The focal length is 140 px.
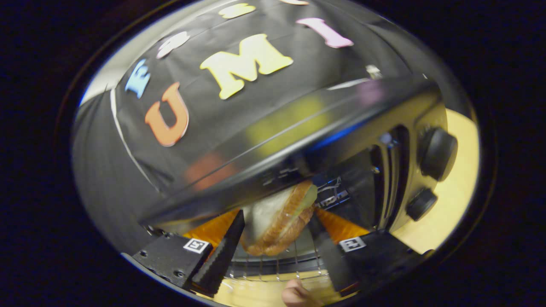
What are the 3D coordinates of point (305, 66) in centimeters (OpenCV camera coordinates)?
(12.1, -44.0, 45.3)

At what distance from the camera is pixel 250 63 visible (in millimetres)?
454

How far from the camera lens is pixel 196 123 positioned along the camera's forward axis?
0.518m

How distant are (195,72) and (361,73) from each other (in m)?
0.808

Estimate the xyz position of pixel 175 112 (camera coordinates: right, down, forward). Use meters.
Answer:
(-0.484, -0.240, 0.492)

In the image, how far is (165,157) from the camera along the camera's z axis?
1.754 feet

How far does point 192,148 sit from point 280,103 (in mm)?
450

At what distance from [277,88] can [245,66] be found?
0.194m

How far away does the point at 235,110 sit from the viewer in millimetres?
517

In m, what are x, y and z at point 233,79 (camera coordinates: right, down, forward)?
(-0.185, -0.373, 0.476)

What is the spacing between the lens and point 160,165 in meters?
0.539

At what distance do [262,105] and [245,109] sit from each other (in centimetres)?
6.8

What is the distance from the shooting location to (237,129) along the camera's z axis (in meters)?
0.540

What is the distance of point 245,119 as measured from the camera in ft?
1.738

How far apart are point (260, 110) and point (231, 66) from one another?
0.961 feet

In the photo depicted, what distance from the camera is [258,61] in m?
0.452

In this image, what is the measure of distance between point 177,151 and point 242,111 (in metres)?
0.389

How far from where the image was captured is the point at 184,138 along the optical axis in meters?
0.529
